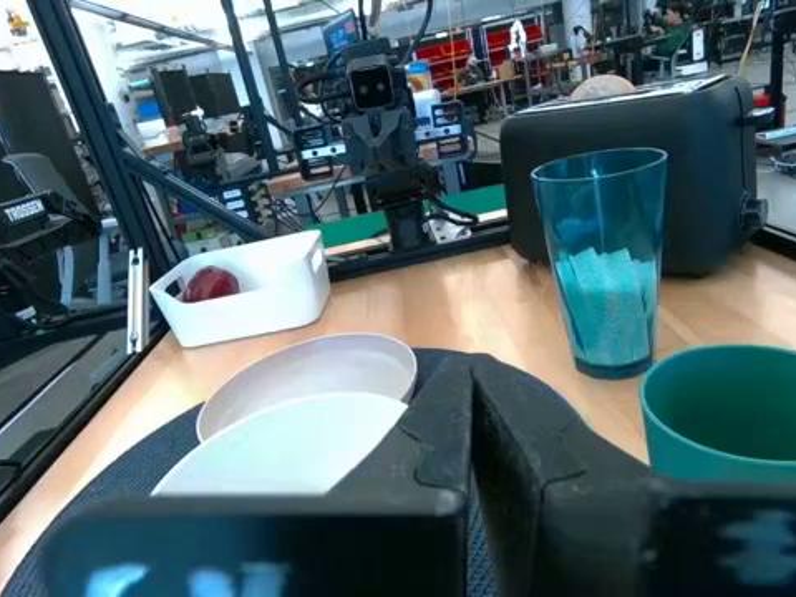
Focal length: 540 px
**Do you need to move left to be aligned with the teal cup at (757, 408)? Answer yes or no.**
No

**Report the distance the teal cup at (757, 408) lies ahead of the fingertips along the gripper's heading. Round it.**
About 11 centimetres

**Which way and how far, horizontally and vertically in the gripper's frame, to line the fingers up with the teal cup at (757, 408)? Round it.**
Right by 14 centimetres, down by 7 centimetres

